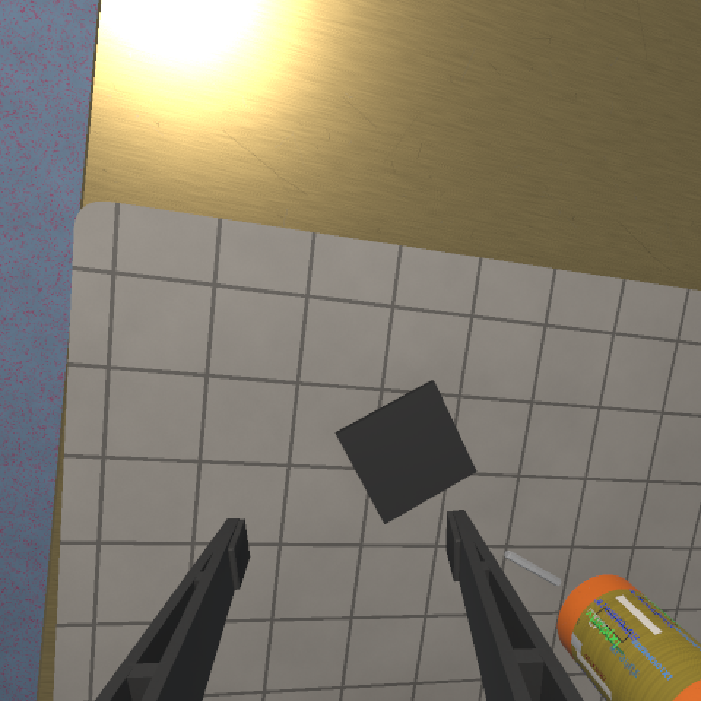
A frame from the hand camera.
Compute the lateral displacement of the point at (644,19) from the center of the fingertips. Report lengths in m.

Roughly 0.164 m right.

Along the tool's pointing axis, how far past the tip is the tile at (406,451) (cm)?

Still 9.6 cm.

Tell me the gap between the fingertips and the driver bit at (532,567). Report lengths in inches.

Something like 7.2 in.

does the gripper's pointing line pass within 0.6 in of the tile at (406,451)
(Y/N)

N

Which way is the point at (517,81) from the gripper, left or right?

I'd say right.

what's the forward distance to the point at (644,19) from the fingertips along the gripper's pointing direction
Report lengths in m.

0.164 m.

